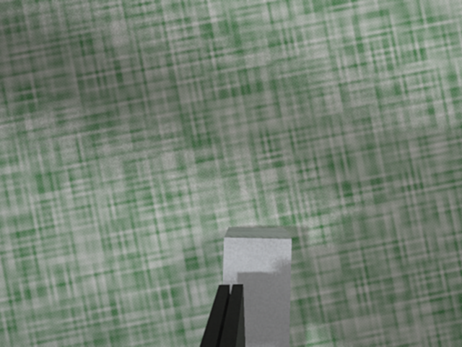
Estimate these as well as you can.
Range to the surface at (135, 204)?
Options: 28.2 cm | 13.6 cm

13.6 cm

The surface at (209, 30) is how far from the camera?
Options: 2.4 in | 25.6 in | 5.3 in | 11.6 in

5.3 in

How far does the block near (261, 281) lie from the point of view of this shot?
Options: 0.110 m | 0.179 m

0.110 m

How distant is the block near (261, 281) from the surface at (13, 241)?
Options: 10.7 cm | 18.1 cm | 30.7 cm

10.7 cm

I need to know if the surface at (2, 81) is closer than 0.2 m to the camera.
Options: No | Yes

Yes

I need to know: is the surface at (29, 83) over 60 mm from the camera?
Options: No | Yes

Yes

